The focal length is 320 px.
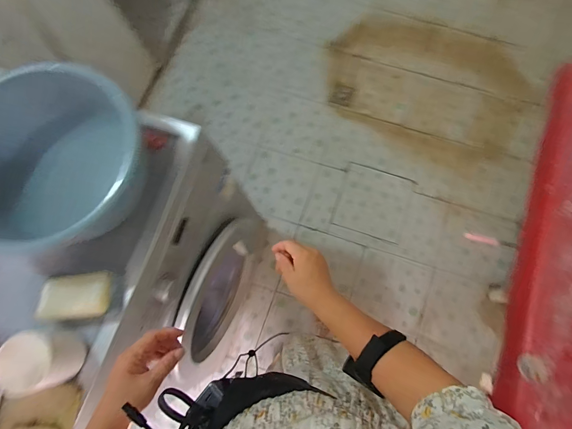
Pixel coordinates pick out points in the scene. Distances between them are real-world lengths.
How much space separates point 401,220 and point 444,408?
113.0 cm

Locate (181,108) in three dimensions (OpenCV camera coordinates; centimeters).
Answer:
(-46.9, -48.0, 154.5)

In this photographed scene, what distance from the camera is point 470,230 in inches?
52.25

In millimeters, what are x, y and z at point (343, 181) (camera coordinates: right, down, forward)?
(260, -145, 1424)

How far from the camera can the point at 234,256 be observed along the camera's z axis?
1.061m

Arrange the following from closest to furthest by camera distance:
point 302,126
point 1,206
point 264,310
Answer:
1. point 1,206
2. point 264,310
3. point 302,126

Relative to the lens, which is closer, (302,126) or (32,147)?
(32,147)

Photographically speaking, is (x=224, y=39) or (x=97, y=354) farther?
(x=224, y=39)

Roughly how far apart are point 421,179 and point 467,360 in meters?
0.759

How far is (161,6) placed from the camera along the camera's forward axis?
1.652 meters

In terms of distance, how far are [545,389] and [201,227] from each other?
67.6 cm

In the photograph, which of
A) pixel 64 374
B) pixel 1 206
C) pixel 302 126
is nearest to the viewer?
pixel 64 374

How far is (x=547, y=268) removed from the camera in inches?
21.30

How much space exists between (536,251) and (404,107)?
108.6 centimetres

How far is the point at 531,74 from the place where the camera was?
63.38 inches

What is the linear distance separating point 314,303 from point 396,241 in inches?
39.27

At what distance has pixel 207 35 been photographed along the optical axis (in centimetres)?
156.9

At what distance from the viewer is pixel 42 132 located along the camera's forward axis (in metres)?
0.600

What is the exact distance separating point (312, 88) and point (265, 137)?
0.327 m

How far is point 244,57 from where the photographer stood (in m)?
1.574

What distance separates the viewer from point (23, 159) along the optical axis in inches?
23.26

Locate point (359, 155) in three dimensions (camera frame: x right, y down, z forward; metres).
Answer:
(0.337, -0.268, 1.455)
